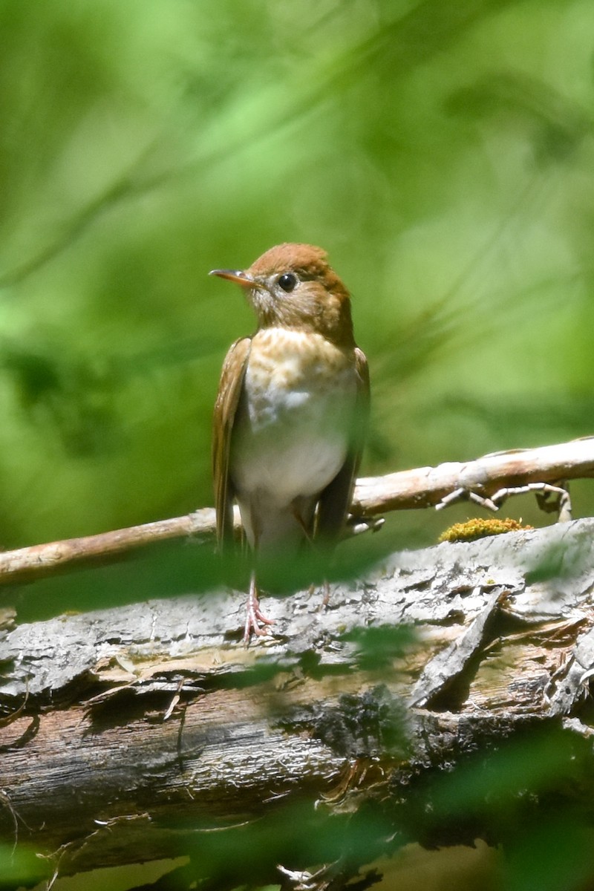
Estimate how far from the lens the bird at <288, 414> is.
Judging by eye, the bird at <288, 414> is 477 mm from the camera.
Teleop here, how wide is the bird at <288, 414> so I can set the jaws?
Side to side, the width of the bird at <288, 414> is about 54 mm.
